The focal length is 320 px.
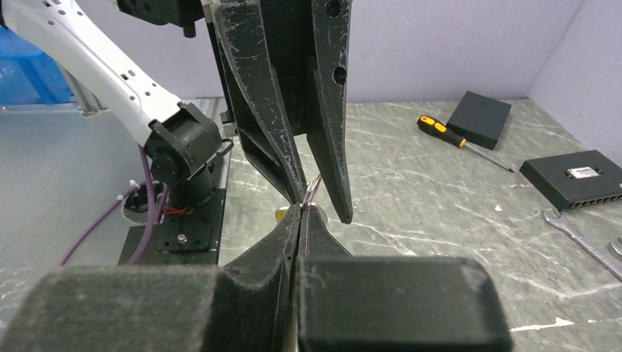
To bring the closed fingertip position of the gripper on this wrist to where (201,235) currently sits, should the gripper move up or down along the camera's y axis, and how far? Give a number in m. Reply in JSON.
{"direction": "down", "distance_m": 0.066}

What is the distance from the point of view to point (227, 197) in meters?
0.503

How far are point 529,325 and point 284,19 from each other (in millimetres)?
432

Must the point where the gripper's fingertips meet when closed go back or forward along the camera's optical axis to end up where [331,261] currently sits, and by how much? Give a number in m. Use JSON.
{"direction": "back", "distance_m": 0.115}

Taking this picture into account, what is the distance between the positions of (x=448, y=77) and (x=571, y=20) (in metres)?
0.267

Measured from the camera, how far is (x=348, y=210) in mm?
178

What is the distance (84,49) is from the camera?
354 millimetres

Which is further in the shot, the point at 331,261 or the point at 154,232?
the point at 154,232

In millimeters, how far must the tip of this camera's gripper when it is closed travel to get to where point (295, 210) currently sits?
15

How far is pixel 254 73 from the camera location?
6.09 inches

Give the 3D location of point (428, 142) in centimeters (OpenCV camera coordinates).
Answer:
(22.0, -6.3, 62.4)

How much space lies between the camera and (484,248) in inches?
17.78

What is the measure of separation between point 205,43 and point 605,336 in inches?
29.77

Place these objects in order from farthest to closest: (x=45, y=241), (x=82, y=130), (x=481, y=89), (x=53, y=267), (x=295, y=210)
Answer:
1. (x=481, y=89)
2. (x=82, y=130)
3. (x=45, y=241)
4. (x=53, y=267)
5. (x=295, y=210)

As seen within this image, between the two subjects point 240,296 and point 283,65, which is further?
point 283,65

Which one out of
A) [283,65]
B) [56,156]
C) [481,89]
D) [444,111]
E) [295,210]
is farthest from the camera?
[481,89]

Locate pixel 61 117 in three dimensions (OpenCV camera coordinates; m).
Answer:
(-0.515, -0.115, 0.636)

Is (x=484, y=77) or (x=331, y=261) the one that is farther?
(x=484, y=77)

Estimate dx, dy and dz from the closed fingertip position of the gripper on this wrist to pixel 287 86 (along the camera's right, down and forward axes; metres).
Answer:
(-0.012, -0.071, 0.040)

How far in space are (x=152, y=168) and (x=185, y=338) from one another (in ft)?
1.401

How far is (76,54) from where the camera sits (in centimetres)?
35.3

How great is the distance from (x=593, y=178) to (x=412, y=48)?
405mm

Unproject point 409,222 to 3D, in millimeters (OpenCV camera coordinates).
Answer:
(140, 72, 480)

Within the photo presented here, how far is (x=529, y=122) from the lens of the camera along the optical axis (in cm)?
69.0

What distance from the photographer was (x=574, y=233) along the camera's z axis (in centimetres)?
47.3

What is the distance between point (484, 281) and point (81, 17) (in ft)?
1.572

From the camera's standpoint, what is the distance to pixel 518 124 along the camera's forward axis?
68.5 cm
